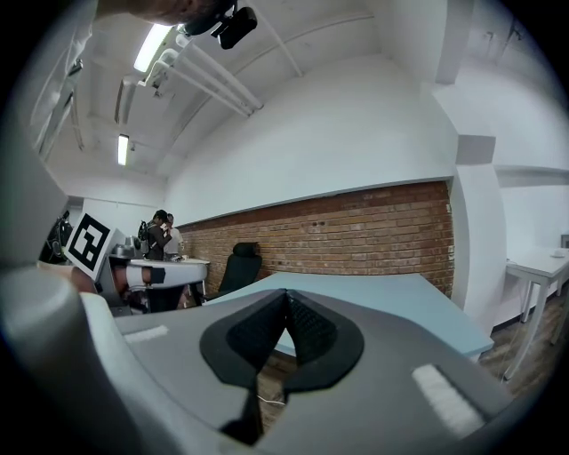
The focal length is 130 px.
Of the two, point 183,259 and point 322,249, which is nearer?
point 322,249

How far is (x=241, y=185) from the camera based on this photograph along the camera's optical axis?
4.819 feet

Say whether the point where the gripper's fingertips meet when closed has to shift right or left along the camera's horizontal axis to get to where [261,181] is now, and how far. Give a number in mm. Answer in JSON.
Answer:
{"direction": "left", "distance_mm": 249}

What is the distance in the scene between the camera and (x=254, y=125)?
4.817 feet

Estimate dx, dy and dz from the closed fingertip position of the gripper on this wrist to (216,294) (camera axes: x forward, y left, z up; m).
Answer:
(0.680, 0.473, -0.440)

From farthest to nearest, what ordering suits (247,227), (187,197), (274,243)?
(187,197), (247,227), (274,243)

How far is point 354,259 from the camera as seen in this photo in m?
0.97

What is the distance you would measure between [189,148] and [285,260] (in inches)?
127.63

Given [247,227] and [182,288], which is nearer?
[182,288]

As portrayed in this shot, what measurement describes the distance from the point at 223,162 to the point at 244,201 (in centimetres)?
81.2

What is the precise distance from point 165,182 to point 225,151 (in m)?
3.58

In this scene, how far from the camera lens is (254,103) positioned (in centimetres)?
137.6

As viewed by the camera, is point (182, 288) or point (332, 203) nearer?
point (182, 288)

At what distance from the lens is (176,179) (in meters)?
2.85

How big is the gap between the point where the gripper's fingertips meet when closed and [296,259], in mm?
1148

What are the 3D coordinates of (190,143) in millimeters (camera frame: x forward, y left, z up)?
(2284, 2082, 1706)

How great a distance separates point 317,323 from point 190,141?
11.402 ft

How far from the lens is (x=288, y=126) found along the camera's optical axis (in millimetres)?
1211

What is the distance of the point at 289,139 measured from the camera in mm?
1194

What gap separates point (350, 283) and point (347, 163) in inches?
34.66

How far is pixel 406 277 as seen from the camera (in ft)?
2.33

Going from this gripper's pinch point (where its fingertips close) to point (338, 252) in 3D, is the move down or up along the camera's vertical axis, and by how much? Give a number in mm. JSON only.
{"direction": "down", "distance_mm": 198}

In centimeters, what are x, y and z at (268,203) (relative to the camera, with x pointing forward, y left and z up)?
(126.0, 17.1, 17.5)

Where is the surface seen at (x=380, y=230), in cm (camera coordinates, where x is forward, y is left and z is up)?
(89.6, -71.4, -6.4)

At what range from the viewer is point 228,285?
4.064 feet

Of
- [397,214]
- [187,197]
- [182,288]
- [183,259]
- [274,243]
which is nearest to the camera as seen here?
[182,288]

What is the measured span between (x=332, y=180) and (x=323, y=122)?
598mm
